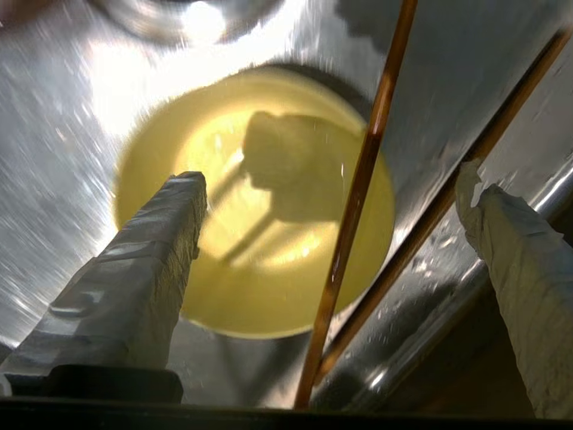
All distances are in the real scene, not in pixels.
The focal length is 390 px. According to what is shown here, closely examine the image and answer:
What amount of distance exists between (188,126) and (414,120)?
0.109m

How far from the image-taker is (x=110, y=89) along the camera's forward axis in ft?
0.621

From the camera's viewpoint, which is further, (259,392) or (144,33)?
(259,392)

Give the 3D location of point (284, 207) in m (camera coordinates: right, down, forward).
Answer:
(-0.001, -0.004, 0.197)

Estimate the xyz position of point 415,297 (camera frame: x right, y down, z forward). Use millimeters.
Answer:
(76, 49, 224)

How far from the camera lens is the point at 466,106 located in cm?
18.7

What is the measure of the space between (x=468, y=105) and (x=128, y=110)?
0.552 ft

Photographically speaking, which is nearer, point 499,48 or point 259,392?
point 499,48

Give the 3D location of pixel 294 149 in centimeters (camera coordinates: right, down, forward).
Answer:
(0.4, -3.2, 18.7)

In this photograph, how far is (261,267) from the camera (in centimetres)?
19.9

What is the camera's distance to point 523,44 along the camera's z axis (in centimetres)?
17.6

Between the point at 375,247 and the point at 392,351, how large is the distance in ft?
0.323

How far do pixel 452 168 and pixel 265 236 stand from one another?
10.3 centimetres

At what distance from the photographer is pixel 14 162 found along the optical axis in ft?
0.658

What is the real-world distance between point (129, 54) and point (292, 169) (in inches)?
3.68

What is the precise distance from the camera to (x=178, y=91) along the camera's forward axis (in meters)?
0.189

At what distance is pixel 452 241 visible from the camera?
0.700ft

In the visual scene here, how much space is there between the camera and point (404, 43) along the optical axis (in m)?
0.170

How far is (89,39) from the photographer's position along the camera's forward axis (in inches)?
7.16

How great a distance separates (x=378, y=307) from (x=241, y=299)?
0.086 meters
